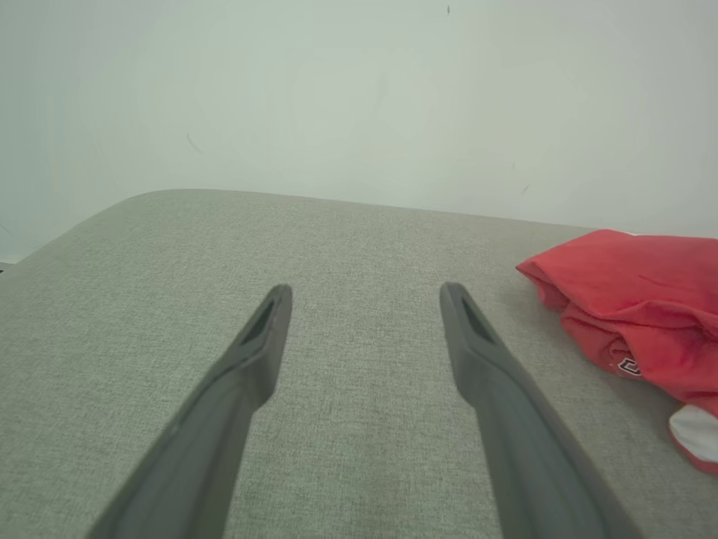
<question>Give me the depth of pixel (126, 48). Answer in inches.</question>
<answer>22.2 in</answer>
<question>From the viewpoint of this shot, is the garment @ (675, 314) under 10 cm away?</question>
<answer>No</answer>
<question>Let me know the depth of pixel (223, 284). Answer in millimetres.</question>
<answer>300 mm</answer>
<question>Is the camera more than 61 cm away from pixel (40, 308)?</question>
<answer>No</answer>
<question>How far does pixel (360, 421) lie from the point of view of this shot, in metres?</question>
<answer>0.207 m</answer>
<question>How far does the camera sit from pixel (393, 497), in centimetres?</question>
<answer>17.8 cm</answer>
